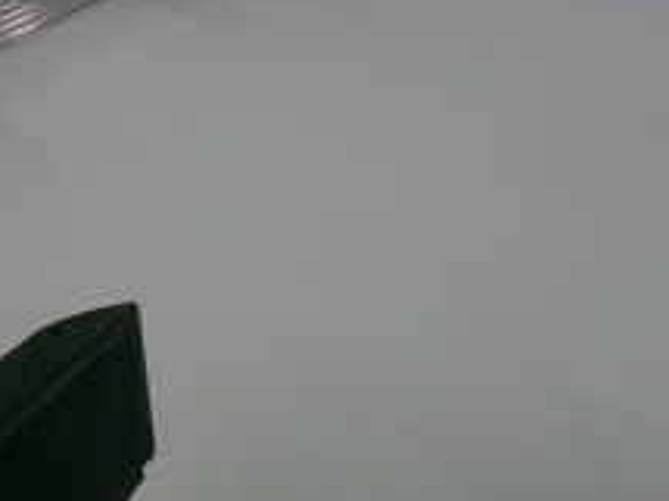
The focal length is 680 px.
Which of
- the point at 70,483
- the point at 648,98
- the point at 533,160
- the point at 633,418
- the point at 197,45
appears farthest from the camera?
the point at 197,45

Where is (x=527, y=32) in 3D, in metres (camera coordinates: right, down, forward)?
(0.089, -0.100, 0.307)

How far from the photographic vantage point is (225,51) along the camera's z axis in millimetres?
324

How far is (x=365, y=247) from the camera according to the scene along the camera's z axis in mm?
218

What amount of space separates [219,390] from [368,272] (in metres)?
0.057

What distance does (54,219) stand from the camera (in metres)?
0.247

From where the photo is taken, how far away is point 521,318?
0.618 feet

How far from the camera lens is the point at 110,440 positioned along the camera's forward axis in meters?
0.080

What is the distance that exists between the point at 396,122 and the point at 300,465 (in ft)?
0.486

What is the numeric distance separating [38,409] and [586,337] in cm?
15.0

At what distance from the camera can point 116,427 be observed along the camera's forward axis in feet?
0.266

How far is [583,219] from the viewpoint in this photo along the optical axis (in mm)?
214

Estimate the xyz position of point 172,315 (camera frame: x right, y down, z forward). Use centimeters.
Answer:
(-4.7, 2.0, 20.7)

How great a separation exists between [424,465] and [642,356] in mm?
67

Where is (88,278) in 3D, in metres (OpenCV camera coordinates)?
(-0.077, 0.009, 0.223)

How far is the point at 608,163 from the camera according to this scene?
0.233 meters

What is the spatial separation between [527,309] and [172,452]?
0.339ft

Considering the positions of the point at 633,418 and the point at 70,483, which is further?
the point at 633,418

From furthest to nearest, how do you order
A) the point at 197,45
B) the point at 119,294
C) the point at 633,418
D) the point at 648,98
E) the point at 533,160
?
the point at 197,45 > the point at 648,98 > the point at 533,160 > the point at 119,294 > the point at 633,418

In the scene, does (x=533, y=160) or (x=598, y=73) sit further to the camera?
(x=598, y=73)

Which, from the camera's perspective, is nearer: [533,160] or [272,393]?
[272,393]

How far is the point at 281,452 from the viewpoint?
0.553ft

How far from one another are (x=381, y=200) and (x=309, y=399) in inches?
3.23
